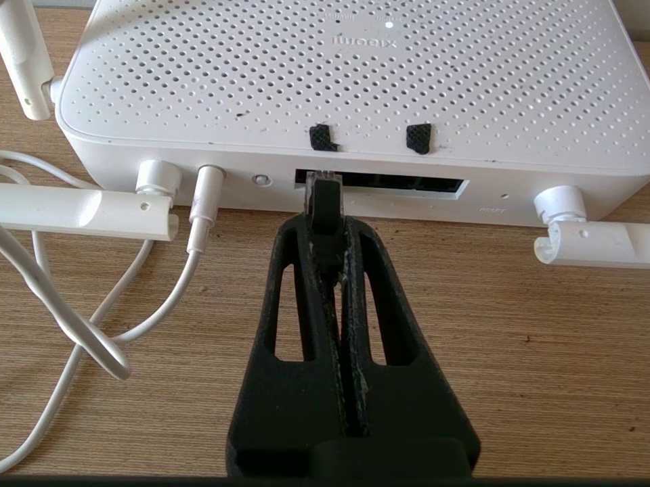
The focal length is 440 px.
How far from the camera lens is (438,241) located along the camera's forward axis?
0.18 metres

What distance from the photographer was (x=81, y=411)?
138 millimetres

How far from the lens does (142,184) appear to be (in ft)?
0.47

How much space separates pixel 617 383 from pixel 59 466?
18.9cm

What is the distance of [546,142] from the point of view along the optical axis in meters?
0.15

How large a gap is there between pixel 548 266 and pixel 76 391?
7.19 inches

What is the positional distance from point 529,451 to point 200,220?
13.0cm

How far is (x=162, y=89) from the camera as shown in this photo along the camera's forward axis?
152 millimetres

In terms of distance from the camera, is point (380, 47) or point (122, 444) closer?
point (122, 444)

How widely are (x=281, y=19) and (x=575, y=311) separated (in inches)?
6.29

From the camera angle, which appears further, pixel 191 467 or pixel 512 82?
pixel 512 82

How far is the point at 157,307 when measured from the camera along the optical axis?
158mm

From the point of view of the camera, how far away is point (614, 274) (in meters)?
0.18

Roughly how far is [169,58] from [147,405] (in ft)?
0.41

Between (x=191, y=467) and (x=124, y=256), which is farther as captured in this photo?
(x=124, y=256)

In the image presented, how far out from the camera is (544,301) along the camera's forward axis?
0.567 feet

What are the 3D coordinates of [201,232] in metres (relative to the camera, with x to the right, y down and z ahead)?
(-0.040, -0.004, 0.139)

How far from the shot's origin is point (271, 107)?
151 millimetres

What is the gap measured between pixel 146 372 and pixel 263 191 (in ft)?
0.25

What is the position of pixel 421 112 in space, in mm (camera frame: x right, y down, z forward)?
(33, -46, 156)

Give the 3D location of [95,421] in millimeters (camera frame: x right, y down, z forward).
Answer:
(-76, 59, 137)
